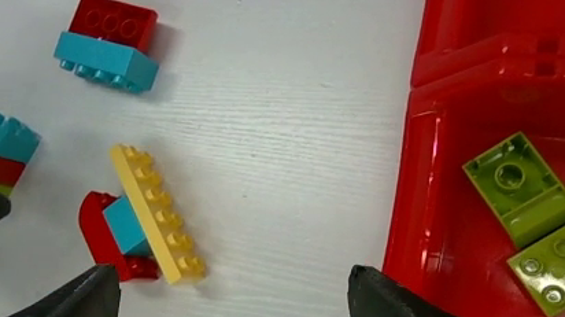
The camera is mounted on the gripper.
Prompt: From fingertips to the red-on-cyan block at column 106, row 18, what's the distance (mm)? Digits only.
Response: 275

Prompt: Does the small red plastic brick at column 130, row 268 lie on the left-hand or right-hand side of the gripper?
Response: left

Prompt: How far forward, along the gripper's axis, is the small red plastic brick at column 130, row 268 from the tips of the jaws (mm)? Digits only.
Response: 99

